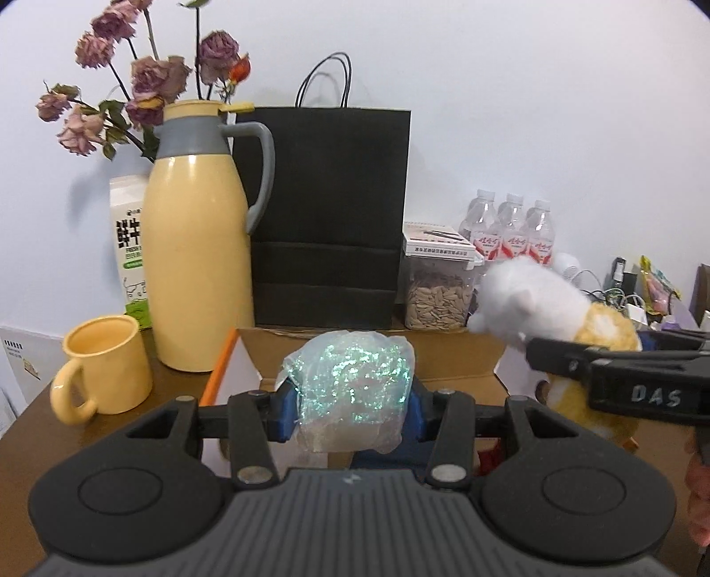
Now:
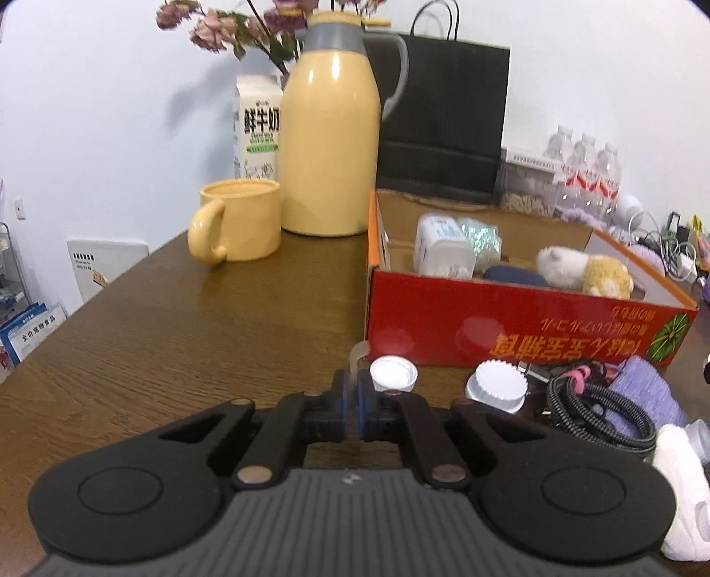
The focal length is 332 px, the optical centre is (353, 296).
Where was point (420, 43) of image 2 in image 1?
[306, 116]
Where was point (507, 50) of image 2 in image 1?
[407, 111]
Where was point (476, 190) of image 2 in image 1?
[376, 287]
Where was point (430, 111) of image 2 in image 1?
[318, 201]
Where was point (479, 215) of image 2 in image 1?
hidden
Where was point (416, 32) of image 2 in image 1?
[306, 99]
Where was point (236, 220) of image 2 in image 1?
[96, 376]
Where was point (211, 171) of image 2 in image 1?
[112, 270]
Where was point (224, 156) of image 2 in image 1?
hidden
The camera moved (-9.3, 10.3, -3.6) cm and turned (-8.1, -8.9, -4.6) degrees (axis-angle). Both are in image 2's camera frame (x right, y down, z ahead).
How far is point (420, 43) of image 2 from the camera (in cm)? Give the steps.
Match in image 1: (306, 116)
Lens distortion: too large to triangulate
Depth by eye ≈ 41.7 cm
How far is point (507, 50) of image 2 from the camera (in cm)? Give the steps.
Match in image 1: (407, 111)
Lens distortion: too large to triangulate
Depth by eye ≈ 37.8 cm
